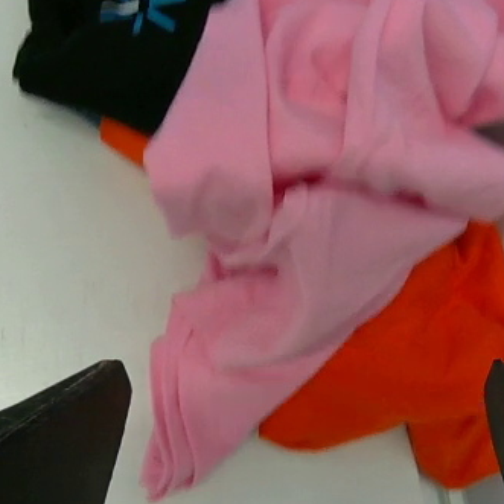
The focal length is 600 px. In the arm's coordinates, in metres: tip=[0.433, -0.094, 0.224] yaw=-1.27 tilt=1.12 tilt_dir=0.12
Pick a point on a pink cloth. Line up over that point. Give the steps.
Pink cloth: pixel (315, 149)
Going straight down, the gripper lands at: (189, 409)
Offset right in the picture ≈ 0.028 m
Offset up in the picture ≈ 0.096 m
Picture right, in the arm's axes = (cos(yaw), sin(yaw)) = (cos(-1.27), sin(-1.27)) = (0.296, -0.955)
Picture up, in the arm's axes = (-sin(yaw), cos(yaw)) = (0.955, 0.296)
Move = offset right × picture right + offset up × picture up = 0.028 × (0.296, -0.955) + 0.096 × (0.955, 0.296) = (0.100, 0.002) m
Target = tip + move = (0.433, -0.094) + (0.100, 0.002) = (0.533, -0.092) m
Distance to move = √(0.100² + 0.002²) = 0.100 m
Lined up to begin with (within 0.02 m)? 0.100 ≥ 0.02, so no
